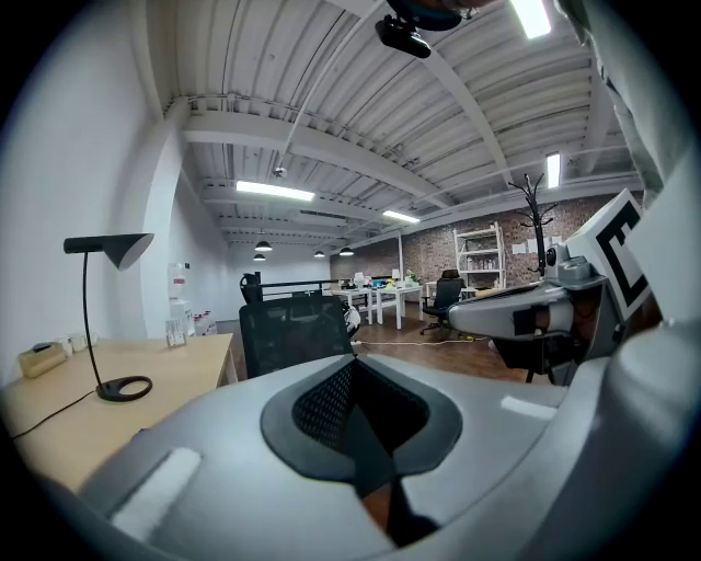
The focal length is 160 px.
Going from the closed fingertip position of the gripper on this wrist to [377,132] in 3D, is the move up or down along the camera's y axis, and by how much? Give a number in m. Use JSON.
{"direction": "up", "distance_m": 2.009}

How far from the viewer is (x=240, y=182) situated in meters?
1.807

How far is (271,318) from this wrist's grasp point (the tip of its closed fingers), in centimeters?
69.1

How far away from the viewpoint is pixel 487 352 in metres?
1.638

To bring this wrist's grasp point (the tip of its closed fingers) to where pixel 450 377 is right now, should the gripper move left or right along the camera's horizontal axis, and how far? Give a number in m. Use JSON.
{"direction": "right", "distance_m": 0.042}

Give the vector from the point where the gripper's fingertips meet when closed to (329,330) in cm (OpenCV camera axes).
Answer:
(-11.7, 21.0, 66.2)

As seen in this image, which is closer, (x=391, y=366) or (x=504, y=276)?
(x=391, y=366)

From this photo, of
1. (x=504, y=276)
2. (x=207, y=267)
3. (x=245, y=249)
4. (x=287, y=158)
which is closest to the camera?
(x=287, y=158)

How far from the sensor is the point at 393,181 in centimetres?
257.4

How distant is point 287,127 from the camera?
1481 millimetres

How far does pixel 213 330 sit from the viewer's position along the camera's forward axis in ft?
8.368

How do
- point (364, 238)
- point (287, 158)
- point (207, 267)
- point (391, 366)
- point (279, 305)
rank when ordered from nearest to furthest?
point (391, 366), point (279, 305), point (287, 158), point (207, 267), point (364, 238)

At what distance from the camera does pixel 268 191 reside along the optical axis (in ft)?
7.063

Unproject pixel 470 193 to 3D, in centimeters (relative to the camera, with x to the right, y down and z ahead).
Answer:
(293.8, -204.9, 332.3)

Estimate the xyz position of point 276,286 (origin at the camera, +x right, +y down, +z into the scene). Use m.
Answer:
(-1.654, 0.232, 3.452)

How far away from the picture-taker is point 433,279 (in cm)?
462.0

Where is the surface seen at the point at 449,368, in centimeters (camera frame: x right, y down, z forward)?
(107.3, 101.8, 151.7)

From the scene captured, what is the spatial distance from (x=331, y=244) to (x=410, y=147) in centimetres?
401.2

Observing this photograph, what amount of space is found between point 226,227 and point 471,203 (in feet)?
20.822

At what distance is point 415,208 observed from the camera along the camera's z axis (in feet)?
14.045

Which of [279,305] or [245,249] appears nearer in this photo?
[279,305]

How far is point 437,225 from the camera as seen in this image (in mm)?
4405

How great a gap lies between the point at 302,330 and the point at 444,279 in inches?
114.53

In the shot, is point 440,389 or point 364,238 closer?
point 440,389

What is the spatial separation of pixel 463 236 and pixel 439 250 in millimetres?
1002

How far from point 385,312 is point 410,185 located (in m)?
3.075

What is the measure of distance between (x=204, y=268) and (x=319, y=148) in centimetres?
329.7
